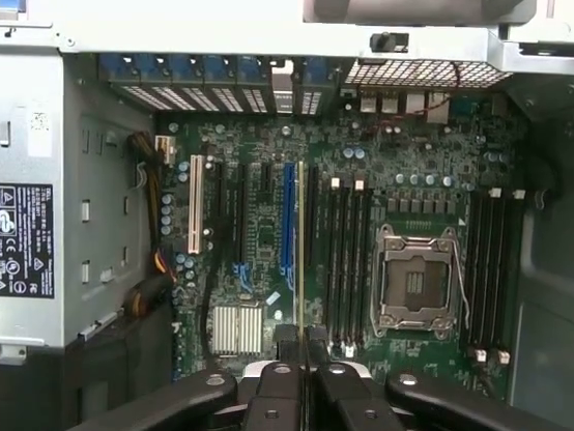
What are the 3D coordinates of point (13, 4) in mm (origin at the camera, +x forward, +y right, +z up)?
(217, -149, 115)

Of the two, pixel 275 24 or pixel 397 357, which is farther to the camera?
pixel 397 357

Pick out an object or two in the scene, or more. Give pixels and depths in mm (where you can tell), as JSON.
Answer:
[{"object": "empty processor socket", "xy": [414, 279], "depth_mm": 366}, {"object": "ram", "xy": [302, 243]}, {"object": "motherboard", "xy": [251, 263], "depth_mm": 371}]

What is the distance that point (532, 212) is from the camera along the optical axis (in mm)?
356

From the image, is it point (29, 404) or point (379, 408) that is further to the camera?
point (29, 404)

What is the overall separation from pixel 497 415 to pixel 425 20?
0.367 metres

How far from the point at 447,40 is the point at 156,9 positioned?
10.94 inches

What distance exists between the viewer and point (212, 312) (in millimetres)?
372

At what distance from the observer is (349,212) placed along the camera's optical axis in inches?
14.33

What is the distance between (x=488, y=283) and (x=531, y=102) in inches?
6.32

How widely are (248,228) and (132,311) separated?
0.395ft

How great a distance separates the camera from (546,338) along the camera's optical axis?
327 millimetres

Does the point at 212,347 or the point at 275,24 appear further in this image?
the point at 212,347

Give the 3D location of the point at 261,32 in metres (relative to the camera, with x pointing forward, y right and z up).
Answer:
(0.208, -0.013, 0.094)

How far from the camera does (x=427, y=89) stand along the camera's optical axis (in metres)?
0.323

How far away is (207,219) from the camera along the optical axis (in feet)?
1.204

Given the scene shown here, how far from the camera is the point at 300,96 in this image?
286 mm

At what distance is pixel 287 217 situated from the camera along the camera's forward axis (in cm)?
36.2
